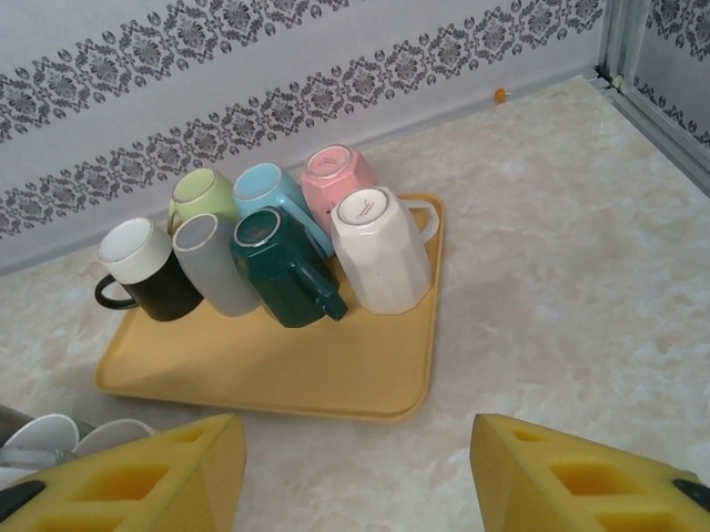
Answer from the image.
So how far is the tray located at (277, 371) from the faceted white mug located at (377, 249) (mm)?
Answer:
The distance is about 166 mm.
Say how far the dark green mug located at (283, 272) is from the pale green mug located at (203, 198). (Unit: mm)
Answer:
Looks like 149 mm.
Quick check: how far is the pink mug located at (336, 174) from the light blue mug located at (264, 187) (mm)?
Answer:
Estimated: 83 mm.
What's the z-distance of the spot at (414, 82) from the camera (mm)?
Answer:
Approximately 597 mm.
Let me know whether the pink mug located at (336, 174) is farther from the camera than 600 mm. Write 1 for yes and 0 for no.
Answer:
0
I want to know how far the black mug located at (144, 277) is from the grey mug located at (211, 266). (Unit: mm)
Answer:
roughly 88 mm
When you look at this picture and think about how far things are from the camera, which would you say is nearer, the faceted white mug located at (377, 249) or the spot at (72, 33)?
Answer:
Going with the faceted white mug located at (377, 249).
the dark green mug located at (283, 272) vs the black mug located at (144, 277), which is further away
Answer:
It would be the black mug.
